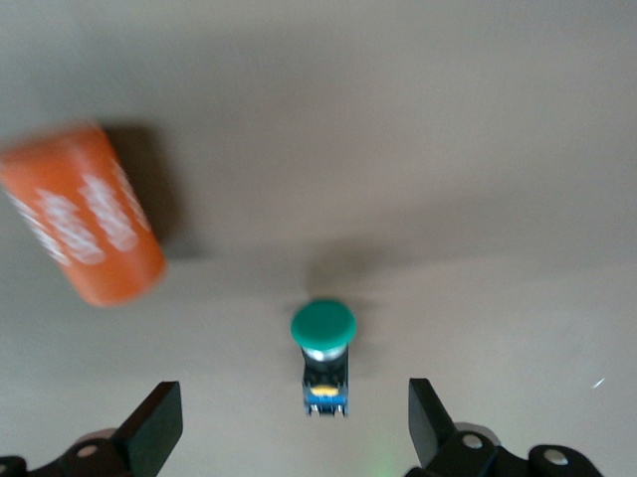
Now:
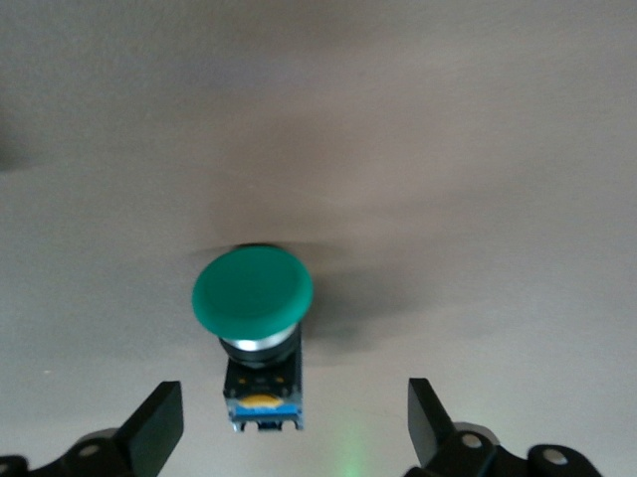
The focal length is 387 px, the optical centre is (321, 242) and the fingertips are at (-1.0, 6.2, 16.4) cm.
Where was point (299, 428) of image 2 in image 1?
[345, 416]
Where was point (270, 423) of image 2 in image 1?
[327, 408]
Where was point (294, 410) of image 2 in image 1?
[343, 400]
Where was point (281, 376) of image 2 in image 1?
[336, 376]
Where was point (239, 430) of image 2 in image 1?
[308, 414]
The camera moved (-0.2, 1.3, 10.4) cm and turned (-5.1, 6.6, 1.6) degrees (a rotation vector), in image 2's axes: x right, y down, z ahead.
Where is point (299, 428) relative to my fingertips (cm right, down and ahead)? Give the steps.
Same point in image 1: (345, 416)
Lens distortion: small
Without the rotation = (345, 416) rotated by (5.1, -6.6, -1.6) degrees = (304, 376)
Parallax in y = 376 - 428 = -52 px
Pixels from centre = 376 - 242 = 134 px
Depth = (focal length * move down - pixels from centre * move ahead) / parallax = (387 * 1.3 - 134 * 10.4) / (-52) = (503.1 - 1393.6) / (-52) = -890.5 / (-52) = 17.1 cm
Right of the camera = (x - centre x) * depth / focal length = (299 - 321) * 17.1 / 387 = -1.0 cm
Down from the camera = (y - centre y) * depth / focal length = (428 - 242) * 17.1 / 387 = 8.2 cm
Offset = (right, down, depth) - fingertips = (-1.0, 8.2, 17.1) - (-1.0, 6.2, 16.4) = (0.0, 2.0, 0.7) cm
Would closing now pinch that exact spot? no
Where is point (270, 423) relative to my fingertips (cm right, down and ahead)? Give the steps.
Same point in image 1: (327, 408)
Lens distortion: small
Without the rotation = (327, 408) rotated by (5.1, -6.6, -1.6) degrees = (287, 370)
Parallax in y = 370 - 423 = -53 px
Pixels from centre = 370 - 242 = 128 px
Depth = (focal length * move down - pixels from centre * move ahead) / parallax = (387 * 1.3 - 128 * 10.4) / (-53) = (503.1 - 1331.2) / (-53) = -828.1 / (-53) = 15.6 cm
Right of the camera = (x - centre x) * depth / focal length = (270 - 321) * 15.6 / 387 = -2.1 cm
Down from the camera = (y - centre y) * depth / focal length = (423 - 242) * 15.6 / 387 = 7.3 cm
Offset = (right, down, depth) - fingertips = (-2.1, 7.3, 15.6) - (-1.0, 6.2, 16.4) = (-1.1, 1.1, -0.8) cm
Would closing now pinch that exact spot? maybe
